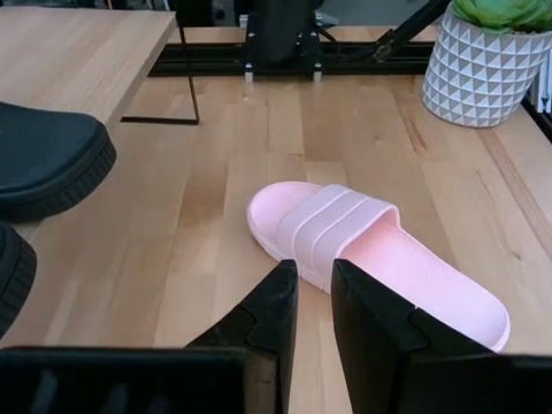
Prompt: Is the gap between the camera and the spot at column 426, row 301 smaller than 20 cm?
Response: no

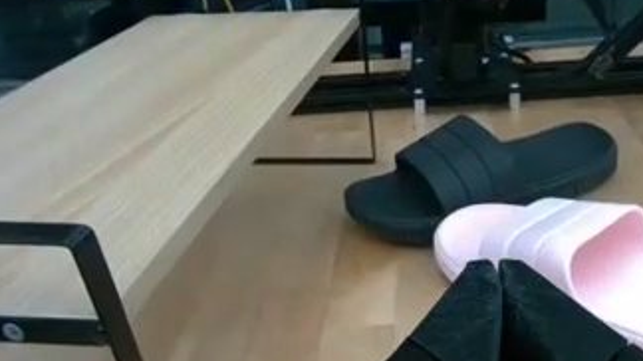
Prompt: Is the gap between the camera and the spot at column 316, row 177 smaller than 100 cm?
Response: yes

